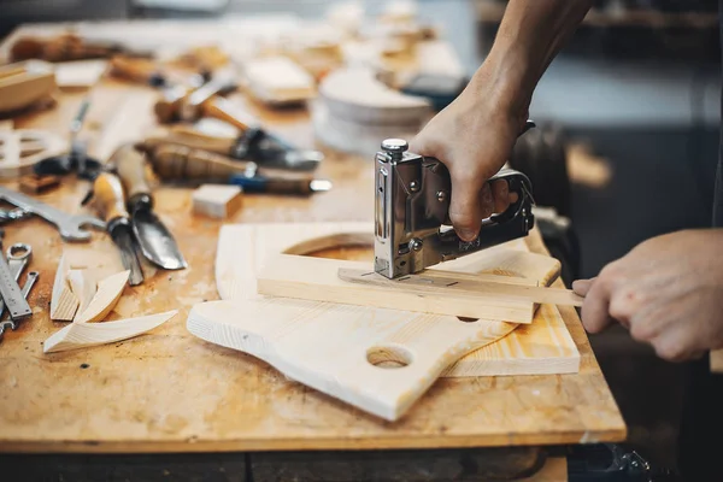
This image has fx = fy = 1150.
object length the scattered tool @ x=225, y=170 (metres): 0.25
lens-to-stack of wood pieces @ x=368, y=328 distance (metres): 1.13
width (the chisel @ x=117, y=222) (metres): 0.03
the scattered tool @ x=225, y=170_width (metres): 0.03
